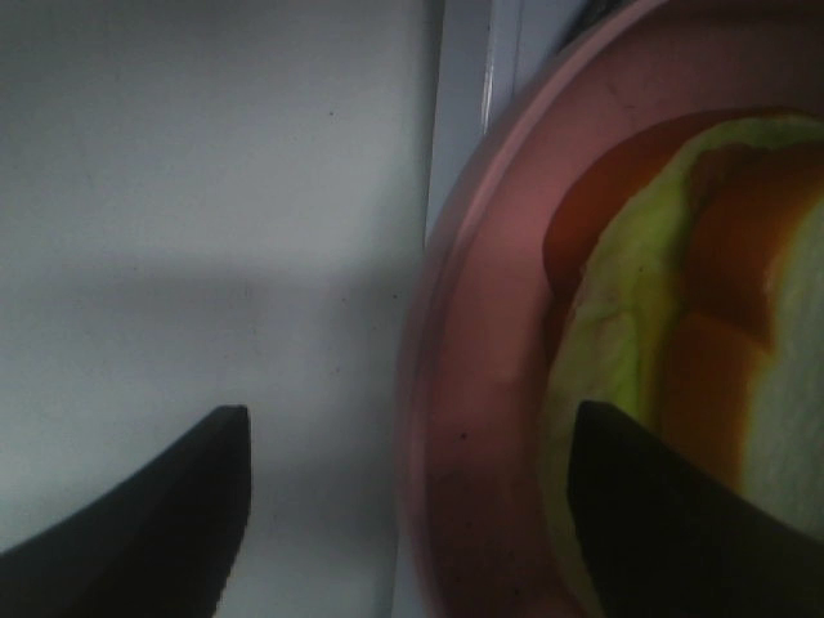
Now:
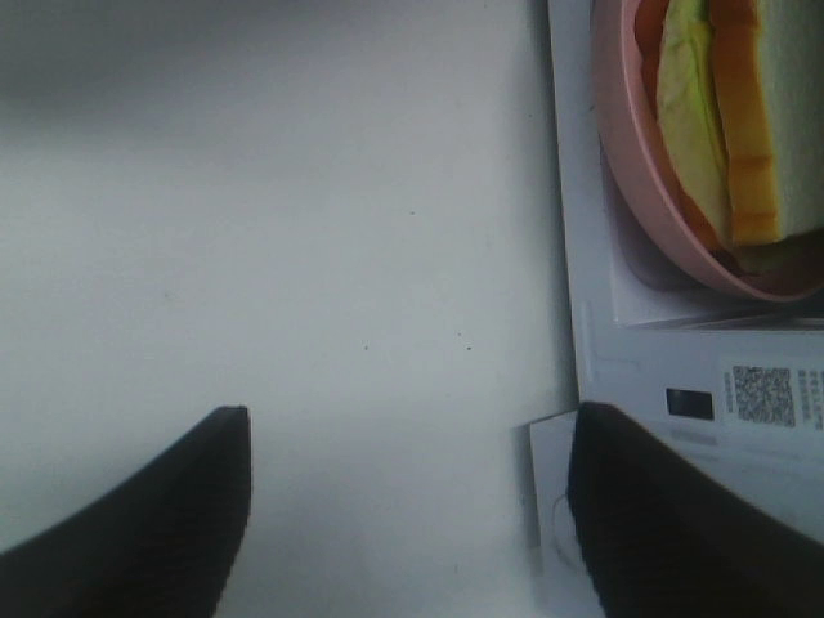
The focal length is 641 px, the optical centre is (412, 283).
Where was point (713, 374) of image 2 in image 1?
out of view
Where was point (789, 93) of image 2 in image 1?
[801, 450]
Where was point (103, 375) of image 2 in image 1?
out of view
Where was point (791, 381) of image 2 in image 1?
out of view
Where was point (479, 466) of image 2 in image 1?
out of view
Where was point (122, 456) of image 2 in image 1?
out of view
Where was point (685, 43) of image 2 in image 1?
[623, 313]
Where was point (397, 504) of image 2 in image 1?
out of view
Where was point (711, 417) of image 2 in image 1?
out of view
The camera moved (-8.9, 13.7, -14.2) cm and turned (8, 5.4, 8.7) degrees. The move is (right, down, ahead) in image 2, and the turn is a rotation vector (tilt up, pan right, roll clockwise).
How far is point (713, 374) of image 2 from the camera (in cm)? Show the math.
Match in image 1: out of view, so can't triangulate
Estimated depth: about 23.0 cm
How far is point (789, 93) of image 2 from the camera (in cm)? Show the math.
Match in image 1: (801, 450)
Lens distortion: small
Corrected for the turn = (801, 450) rotated by (-8, -5.4, -8.7) degrees = (763, 481)
Shift in y = 481 - 93 = 388 px
Pixels from centre = 481 - 283 = 198 px
Depth = (focal length * move down - pixels from centre * move ahead) / shift = (641 * 13.7 - 198 * (-14.2)) / 388 = (8781.7 - (-2811.6)) / 388 = 11593.3 / 388 = 29.9 cm
